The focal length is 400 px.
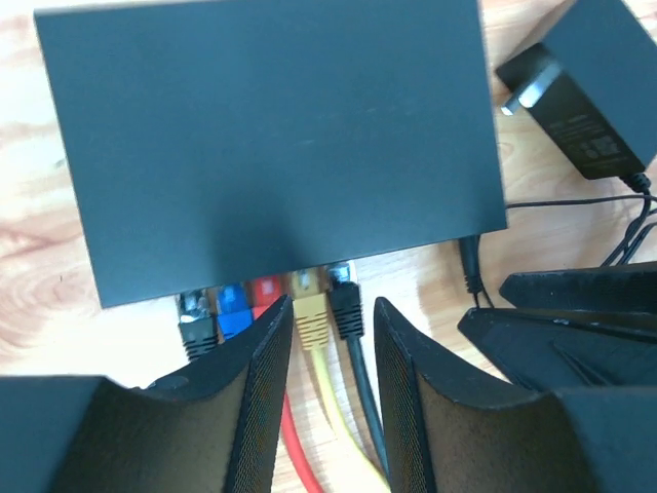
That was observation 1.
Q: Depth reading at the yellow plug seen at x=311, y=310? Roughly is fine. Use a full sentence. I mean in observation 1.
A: The camera's distance to the yellow plug seen at x=311, y=310 comes out to 16cm.
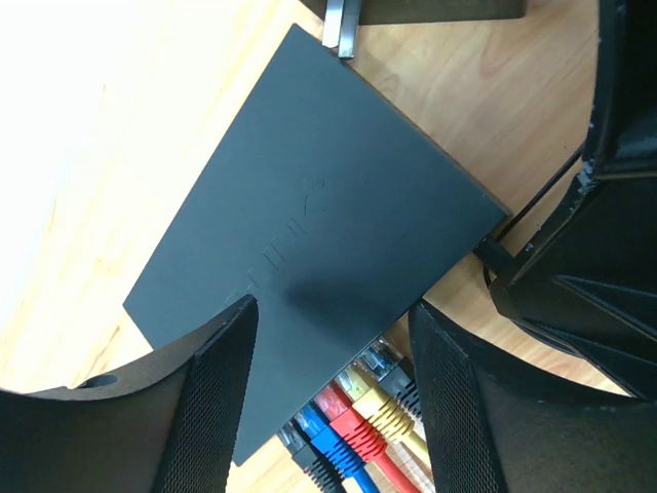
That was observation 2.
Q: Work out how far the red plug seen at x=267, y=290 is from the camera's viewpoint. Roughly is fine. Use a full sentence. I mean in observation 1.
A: The red plug seen at x=267, y=290 lies at roughly 15cm from the camera.
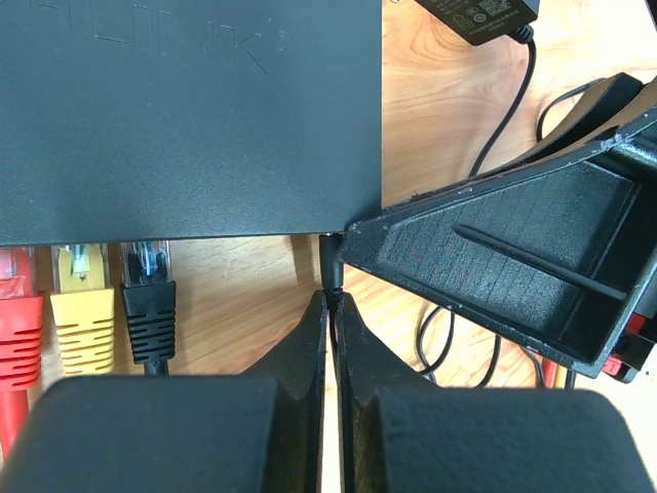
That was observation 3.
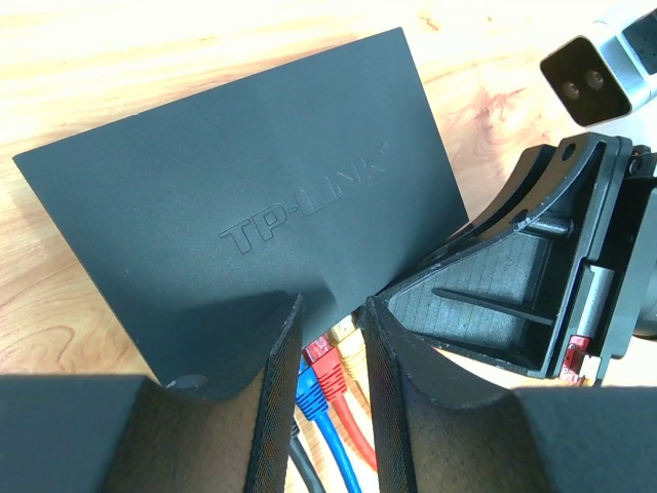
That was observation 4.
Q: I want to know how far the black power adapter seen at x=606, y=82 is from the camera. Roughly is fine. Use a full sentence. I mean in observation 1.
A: Along the camera's viewing axis, the black power adapter seen at x=606, y=82 is 16cm out.
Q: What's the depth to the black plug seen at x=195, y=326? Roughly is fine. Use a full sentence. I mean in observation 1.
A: The depth of the black plug seen at x=195, y=326 is 15cm.
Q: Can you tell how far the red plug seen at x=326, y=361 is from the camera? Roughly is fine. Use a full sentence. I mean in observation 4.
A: Relative to the camera, the red plug seen at x=326, y=361 sits at a depth of 17cm.
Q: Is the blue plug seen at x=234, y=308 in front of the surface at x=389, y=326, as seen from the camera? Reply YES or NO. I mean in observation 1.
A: NO
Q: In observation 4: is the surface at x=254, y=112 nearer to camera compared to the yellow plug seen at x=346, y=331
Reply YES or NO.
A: YES
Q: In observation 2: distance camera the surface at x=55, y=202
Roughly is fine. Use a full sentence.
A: Judging by eye, the surface at x=55, y=202 is 26cm from the camera.
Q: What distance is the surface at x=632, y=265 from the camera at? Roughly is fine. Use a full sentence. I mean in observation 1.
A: The surface at x=632, y=265 sits 16cm from the camera.
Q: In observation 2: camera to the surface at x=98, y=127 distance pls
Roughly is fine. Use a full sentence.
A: From the lens, the surface at x=98, y=127 is about 23cm away.
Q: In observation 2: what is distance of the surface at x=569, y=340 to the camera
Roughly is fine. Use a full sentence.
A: The surface at x=569, y=340 has a depth from the camera of 10cm.
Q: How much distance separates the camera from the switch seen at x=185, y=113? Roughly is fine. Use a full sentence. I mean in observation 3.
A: In camera coordinates, the switch seen at x=185, y=113 has a depth of 9cm.
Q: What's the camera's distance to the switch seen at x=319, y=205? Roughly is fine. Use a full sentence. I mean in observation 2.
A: The switch seen at x=319, y=205 has a depth from the camera of 14cm.
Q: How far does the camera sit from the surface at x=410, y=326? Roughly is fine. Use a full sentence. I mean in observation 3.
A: The surface at x=410, y=326 is at a depth of 18cm.
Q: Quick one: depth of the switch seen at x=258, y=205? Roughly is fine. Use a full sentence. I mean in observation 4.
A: Seen from the camera, the switch seen at x=258, y=205 lies at a depth of 14cm.
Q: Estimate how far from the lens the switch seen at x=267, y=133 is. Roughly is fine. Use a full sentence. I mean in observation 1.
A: The switch seen at x=267, y=133 sits 14cm from the camera.
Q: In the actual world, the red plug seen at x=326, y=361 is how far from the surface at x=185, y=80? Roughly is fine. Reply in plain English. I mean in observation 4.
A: Straight-line distance, the red plug seen at x=326, y=361 to the surface at x=185, y=80: 13cm.
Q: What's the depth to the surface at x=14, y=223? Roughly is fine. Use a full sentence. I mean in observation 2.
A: Along the camera's viewing axis, the surface at x=14, y=223 is 29cm out.
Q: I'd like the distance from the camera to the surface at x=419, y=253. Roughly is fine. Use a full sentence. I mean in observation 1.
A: Seen from the camera, the surface at x=419, y=253 lies at a depth of 18cm.
